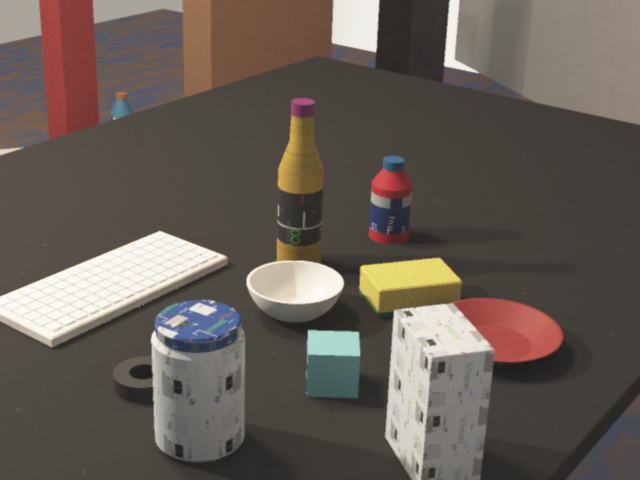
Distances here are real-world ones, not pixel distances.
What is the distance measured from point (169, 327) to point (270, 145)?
0.95 meters

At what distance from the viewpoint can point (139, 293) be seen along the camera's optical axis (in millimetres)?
1346

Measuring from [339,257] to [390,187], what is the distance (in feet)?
0.40

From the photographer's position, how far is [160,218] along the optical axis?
63.10 inches

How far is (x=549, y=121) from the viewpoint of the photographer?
2113 millimetres

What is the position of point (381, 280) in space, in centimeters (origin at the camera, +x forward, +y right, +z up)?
(134.4, 7.7, -5.1)

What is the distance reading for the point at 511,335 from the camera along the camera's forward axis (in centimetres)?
129.9

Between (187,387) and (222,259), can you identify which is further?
(222,259)

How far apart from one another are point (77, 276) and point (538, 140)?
98.1cm

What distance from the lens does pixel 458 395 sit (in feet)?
3.23

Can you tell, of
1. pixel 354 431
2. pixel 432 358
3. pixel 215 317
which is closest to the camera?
pixel 432 358

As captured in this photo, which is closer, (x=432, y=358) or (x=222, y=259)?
(x=432, y=358)

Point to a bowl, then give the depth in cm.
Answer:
(294, 288), 137.6 cm

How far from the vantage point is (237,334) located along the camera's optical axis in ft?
3.35

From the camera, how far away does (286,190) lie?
1405 millimetres

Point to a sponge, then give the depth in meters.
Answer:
(408, 285), 1.334 meters

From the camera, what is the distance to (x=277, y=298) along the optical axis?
1.36 metres

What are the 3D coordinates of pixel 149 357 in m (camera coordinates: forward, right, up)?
(1.194, -0.190, -0.131)

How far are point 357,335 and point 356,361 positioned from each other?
0.149ft
